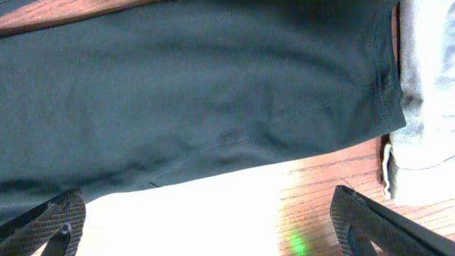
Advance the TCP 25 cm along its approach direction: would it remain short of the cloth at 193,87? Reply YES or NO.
NO.
